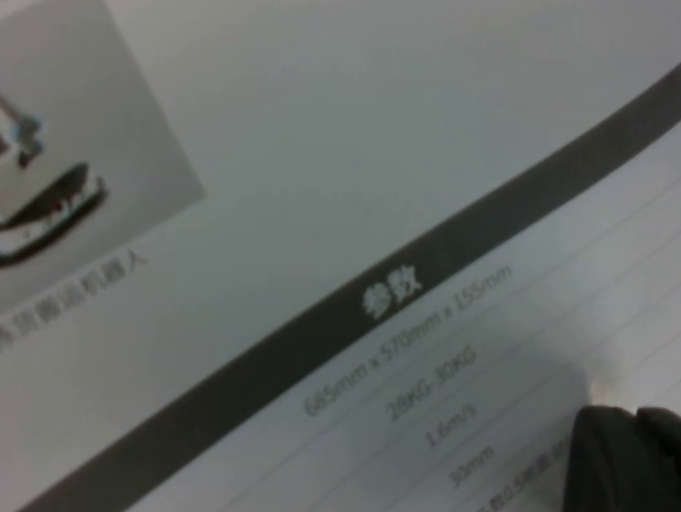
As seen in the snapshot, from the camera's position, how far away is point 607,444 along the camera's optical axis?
0.324ft

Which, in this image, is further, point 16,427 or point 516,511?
point 516,511

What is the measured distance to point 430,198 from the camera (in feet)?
0.366

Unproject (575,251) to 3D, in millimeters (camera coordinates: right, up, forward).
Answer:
(37, 1, 126)

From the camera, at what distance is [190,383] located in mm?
95

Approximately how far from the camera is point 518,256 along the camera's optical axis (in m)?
0.120

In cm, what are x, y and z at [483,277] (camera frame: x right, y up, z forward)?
(2.1, -0.3, 11.7)

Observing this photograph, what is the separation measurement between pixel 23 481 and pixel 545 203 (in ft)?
0.273

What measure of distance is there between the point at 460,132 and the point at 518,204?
15 millimetres

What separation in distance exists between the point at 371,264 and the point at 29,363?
46 millimetres

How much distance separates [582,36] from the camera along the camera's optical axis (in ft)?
0.406

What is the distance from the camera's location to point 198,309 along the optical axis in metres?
0.094

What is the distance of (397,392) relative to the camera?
11.1 centimetres

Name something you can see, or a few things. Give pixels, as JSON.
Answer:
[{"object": "dark-and-white boat-like vehicle", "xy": [12, 211]}]

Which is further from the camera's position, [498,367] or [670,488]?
[498,367]

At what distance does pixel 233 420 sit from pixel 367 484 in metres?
0.023

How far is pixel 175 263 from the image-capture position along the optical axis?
9.2 centimetres
